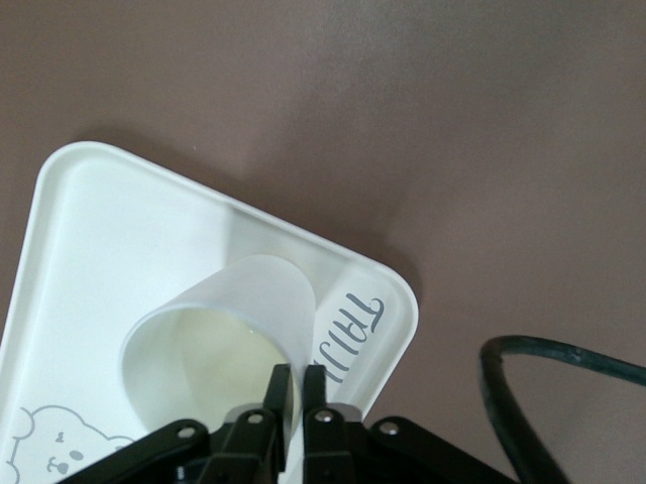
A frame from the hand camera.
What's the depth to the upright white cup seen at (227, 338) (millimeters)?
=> Approx. 209mm
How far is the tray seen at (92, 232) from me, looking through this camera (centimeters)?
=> Approx. 22.1cm
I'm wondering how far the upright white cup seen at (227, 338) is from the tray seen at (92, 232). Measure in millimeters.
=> Approx. 99mm
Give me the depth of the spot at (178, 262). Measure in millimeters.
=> Approx. 224mm
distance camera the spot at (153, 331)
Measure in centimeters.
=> Approx. 16.3cm
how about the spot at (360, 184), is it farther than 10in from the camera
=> No
